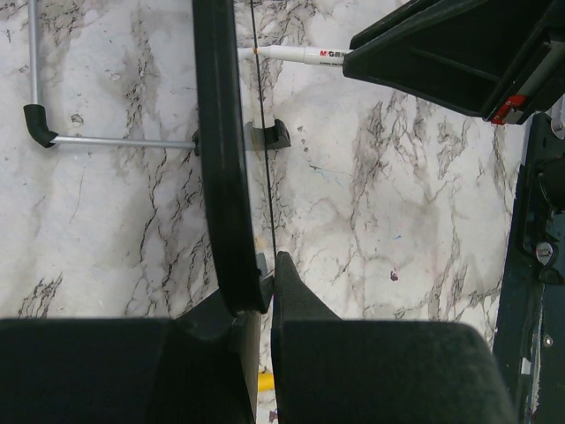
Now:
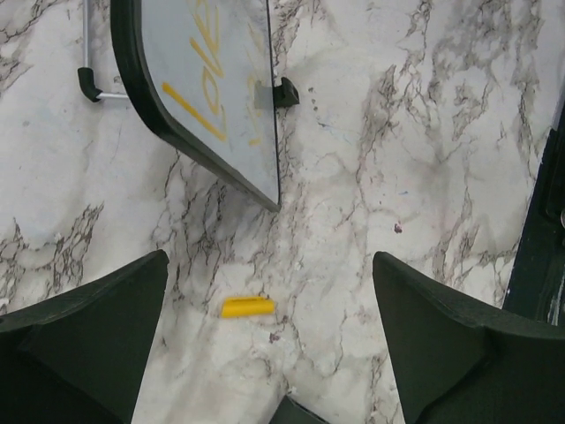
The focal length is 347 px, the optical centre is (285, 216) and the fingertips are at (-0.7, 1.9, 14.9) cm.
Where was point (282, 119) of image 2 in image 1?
[271, 162]
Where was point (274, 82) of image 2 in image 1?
[265, 123]
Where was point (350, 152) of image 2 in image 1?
[343, 196]
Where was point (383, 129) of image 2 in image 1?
[374, 170]
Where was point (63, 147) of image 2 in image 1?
[5, 206]
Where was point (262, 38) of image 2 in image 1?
[248, 69]
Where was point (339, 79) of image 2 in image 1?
[328, 116]
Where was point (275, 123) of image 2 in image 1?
[267, 168]
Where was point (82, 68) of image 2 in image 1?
[30, 105]
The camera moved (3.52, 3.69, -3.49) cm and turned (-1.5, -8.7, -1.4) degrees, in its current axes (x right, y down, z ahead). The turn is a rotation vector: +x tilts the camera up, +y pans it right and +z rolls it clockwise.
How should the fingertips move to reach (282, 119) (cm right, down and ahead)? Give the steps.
Same point in image 1: (271, 162)
Lens distortion: small
Without the rotation = (271, 162) rotated by (1.5, 8.7, 1.4) degrees = (325, 153)
Parallax in x = 325 - 282 = 43 px
Pixels from centre = 325 - 285 = 40 px
Depth = (focal length · move right - pixels from centre · move ahead) / parallax = (347 · 3.52 - 40 · (-3.49)) / 43 = (1221.44 - (-139.6)) / 43 = 1361.04 / 43 = 31.7 cm
Right of the camera = (x - centre x) · depth / focal length = (282 - 285) · 31.7 / 347 = -0.3 cm
Down from the camera = (y - centre y) · depth / focal length = (119 - 216) · 31.7 / 347 = -8.9 cm
Offset = (right, down, depth) - fingertips = (-0.3, -8.9, 31.7) - (-0.7, 1.9, 14.9) = (0.4, -10.8, 16.8) cm
Between the fingers? no
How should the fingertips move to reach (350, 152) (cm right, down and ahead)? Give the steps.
Same point in image 1: (343, 196)
Lens distortion: small
Without the rotation = (343, 196) rotated by (1.5, 8.7, 1.4) degrees = (400, 188)
Parallax in x = 400 - 350 = 50 px
Pixels from centre = 400 - 285 = 115 px
Depth = (focal length · move right - pixels from centre · move ahead) / parallax = (347 · 3.52 - 115 · (-3.49)) / 50 = (1221.44 - (-401.35)) / 50 = 1622.79 / 50 = 32.5 cm
Right of the camera = (x - centre x) · depth / focal length = (350 - 285) · 32.5 / 347 = 6.1 cm
Down from the camera = (y - centre y) · depth / focal length = (152 - 216) · 32.5 / 347 = -6.0 cm
Offset = (right, down, depth) - fingertips = (6.1, -6.0, 32.5) - (-0.7, 1.9, 14.9) = (6.8, -7.9, 17.6) cm
Between the fingers? no
